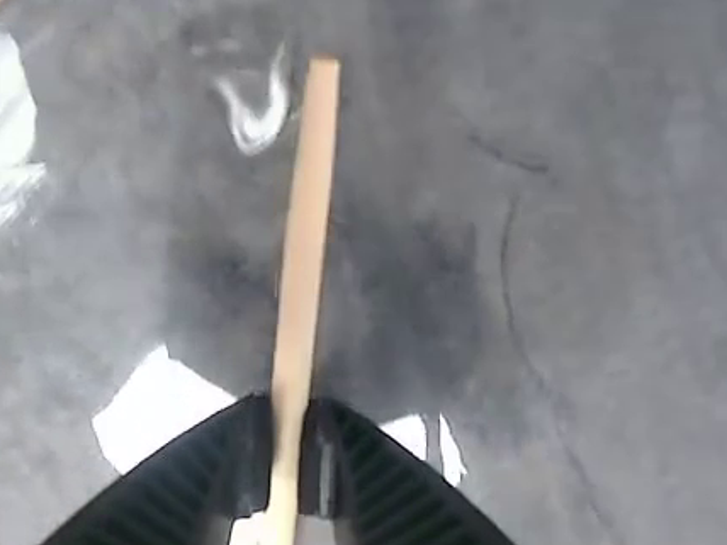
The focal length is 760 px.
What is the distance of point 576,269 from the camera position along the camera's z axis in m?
0.118

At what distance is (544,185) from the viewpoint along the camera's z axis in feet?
0.376

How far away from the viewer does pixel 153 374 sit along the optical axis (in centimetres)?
12.7

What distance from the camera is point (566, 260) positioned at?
118 mm

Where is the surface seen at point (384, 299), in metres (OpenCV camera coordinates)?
(0.003, 0.004, 0.121)

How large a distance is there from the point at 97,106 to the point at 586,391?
0.088 meters

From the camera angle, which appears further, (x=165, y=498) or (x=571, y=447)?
(x=571, y=447)

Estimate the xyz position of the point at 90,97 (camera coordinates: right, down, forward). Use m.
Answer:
(-0.040, -0.026, 0.113)

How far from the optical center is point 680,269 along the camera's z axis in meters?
0.118

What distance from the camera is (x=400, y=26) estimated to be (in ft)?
0.355

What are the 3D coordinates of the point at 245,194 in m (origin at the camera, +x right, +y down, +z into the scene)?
(-0.018, -0.012, 0.117)

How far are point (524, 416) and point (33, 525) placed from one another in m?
0.090

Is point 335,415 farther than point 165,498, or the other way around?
point 335,415

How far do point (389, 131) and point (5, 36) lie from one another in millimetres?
57

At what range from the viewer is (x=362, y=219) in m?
0.117

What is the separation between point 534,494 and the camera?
0.132m

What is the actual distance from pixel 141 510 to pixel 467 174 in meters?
0.065

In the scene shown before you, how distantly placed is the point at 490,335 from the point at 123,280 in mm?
59

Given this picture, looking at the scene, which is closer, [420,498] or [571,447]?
[420,498]

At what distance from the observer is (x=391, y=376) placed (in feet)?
0.412

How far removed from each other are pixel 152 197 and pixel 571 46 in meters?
0.065
